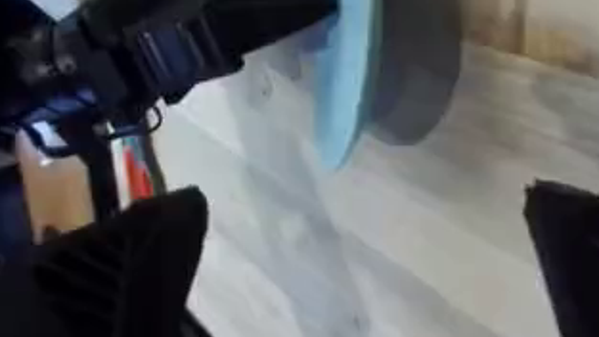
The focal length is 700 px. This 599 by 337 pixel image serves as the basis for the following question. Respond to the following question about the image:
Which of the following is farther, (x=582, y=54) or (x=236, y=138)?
(x=236, y=138)

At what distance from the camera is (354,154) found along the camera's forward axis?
40.0 centimetres

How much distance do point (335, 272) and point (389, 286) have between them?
57mm

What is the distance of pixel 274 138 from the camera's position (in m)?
0.480

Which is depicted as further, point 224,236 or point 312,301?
point 224,236

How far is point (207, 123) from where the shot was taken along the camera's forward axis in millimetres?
573

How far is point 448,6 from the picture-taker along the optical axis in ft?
0.997

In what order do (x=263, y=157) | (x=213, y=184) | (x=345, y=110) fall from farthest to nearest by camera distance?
(x=213, y=184) → (x=263, y=157) → (x=345, y=110)

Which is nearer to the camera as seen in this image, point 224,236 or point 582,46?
point 582,46

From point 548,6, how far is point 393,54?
10.0 centimetres

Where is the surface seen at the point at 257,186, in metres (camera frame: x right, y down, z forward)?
(-0.031, 0.013, 0.524)

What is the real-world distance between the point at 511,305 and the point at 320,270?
0.173 m

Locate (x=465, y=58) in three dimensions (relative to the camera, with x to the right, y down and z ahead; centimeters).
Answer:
(7.4, -4.9, 30.4)

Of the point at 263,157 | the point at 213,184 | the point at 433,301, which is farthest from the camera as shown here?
the point at 213,184

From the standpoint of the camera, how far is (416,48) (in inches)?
13.01

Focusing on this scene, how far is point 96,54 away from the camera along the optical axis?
360 millimetres

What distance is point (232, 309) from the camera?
63.4 cm

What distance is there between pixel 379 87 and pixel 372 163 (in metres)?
0.047

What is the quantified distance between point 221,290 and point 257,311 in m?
0.070

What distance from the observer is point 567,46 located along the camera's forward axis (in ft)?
0.840

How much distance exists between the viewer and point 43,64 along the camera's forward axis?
402 mm

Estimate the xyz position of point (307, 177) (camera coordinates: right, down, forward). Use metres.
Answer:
(0.005, 0.005, 0.453)

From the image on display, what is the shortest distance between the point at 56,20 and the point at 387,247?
21.7 centimetres
